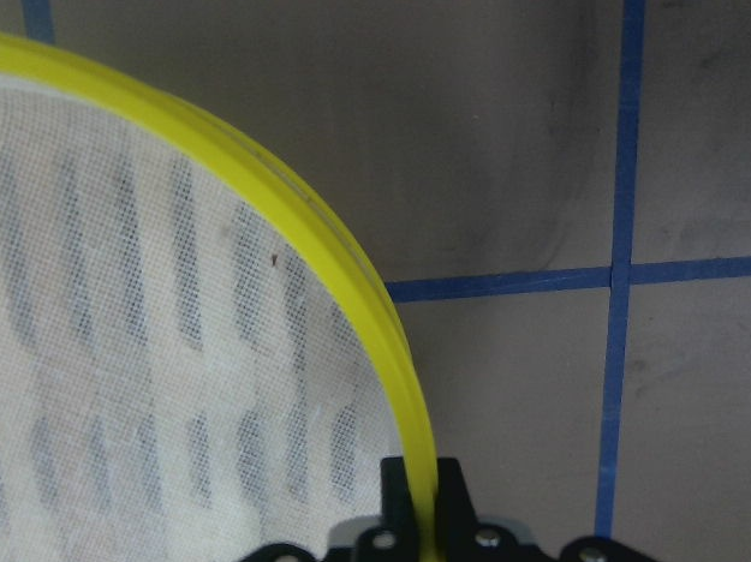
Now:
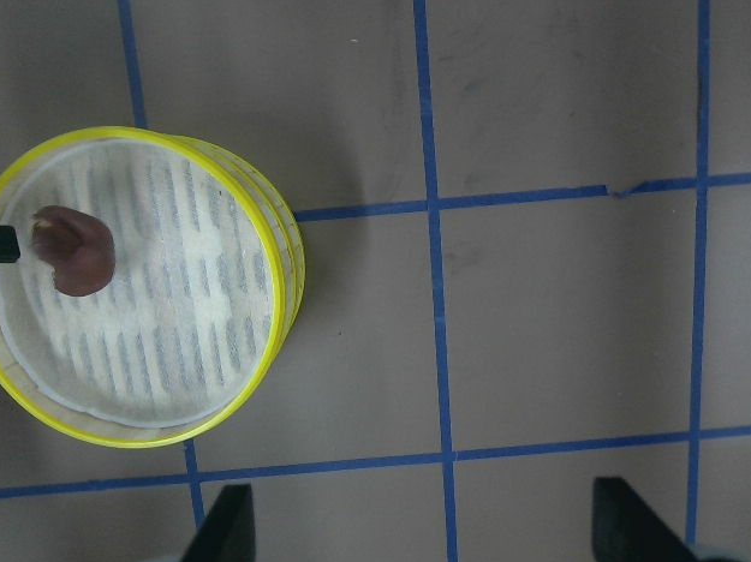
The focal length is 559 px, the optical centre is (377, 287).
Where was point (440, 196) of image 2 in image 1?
[634, 261]
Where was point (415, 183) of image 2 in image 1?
[594, 233]
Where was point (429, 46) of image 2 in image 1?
out of view
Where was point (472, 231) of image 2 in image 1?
[680, 323]
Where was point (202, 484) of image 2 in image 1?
out of view
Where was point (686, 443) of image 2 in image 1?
out of view
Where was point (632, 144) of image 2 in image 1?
out of view
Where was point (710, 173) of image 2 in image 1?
out of view
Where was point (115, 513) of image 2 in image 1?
out of view
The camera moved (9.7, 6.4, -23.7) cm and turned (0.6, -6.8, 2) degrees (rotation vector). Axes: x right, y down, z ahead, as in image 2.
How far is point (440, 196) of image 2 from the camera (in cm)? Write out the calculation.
Same point in image 1: (634, 261)
Lens distortion: small
With the camera's turn undone = (634, 261) rotated by (-0.6, 6.8, -2) degrees = (718, 255)
Shift in x = 718 - 440 = 278 px
Pixels from centre = 718 - 377 = 341 px
Depth = (focal length * move right - pixels from centre * move ahead) / shift = (559 * 9.7 - 341 * (-23.7)) / 278 = (5422.3 - (-8081.7)) / 278 = 13504 / 278 = 48.6 cm
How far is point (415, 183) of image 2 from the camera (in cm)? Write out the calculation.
Same point in image 1: (594, 233)
Lens distortion: small
With the camera's turn undone = (594, 233) rotated by (-0.6, 6.8, -2) degrees = (672, 227)
Shift in x = 672 - 415 = 257 px
Pixels from centre = 672 - 377 = 295 px
Depth = (focal length * move right - pixels from centre * move ahead) / shift = (559 * 9.7 - 295 * (-23.7)) / 257 = (5422.3 - (-6991.5)) / 257 = 12413.8 / 257 = 48.3 cm
